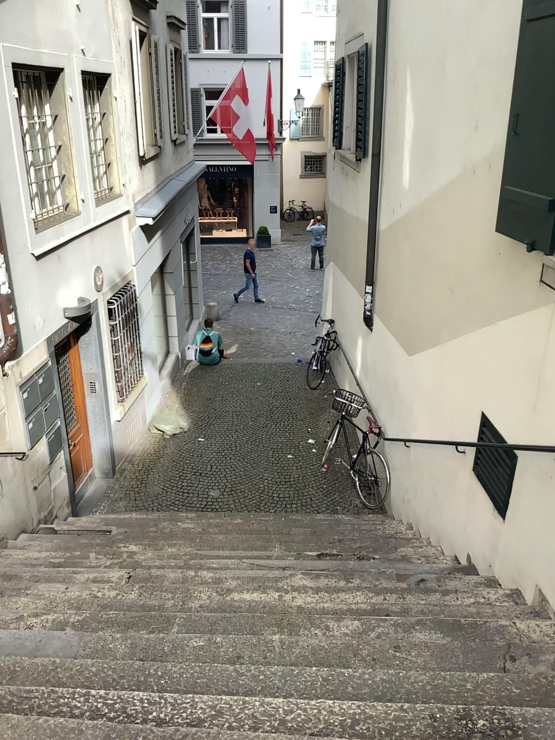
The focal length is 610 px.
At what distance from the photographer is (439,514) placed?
4.82 metres

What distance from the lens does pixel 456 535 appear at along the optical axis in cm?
451

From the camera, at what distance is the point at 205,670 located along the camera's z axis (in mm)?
2270

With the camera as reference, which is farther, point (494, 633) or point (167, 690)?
point (494, 633)

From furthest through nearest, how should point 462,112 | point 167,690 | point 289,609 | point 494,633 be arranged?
1. point 462,112
2. point 289,609
3. point 494,633
4. point 167,690

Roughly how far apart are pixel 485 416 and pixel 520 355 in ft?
1.89

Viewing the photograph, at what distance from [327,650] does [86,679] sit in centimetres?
93

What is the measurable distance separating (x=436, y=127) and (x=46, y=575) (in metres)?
3.96

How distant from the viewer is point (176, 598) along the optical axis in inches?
131

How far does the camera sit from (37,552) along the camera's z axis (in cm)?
455

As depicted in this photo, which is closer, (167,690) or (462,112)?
(167,690)

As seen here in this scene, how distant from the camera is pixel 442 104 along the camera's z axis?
4172 mm

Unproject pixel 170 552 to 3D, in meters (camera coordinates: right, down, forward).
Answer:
(-0.79, 1.42, 4.57)

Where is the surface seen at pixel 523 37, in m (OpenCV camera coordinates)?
(1.24, -1.63, 3.09)

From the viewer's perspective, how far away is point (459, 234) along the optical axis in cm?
428

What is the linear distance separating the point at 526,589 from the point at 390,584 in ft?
2.47

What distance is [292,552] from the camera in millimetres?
4598

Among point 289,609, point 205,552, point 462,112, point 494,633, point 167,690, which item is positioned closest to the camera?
point 167,690

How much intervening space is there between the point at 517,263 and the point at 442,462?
180 centimetres

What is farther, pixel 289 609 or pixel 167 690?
pixel 289 609

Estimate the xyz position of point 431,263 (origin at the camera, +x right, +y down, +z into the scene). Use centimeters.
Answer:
(118, -76, 472)

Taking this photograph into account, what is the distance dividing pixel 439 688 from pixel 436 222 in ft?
10.8

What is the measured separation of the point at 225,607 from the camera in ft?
10.3
